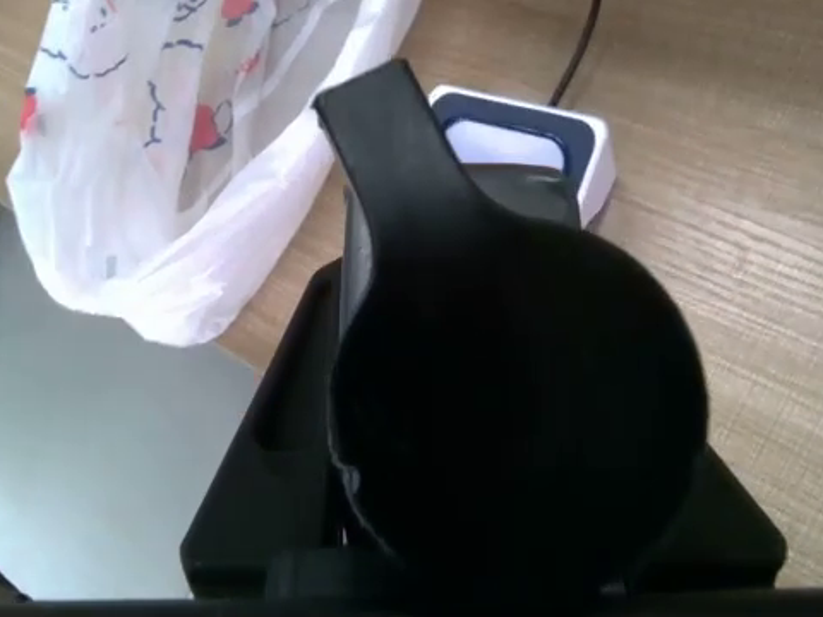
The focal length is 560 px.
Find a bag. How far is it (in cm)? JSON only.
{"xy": [172, 165], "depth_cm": 39.8}
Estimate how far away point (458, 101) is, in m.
0.276
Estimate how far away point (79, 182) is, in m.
0.343
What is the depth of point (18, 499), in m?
1.349
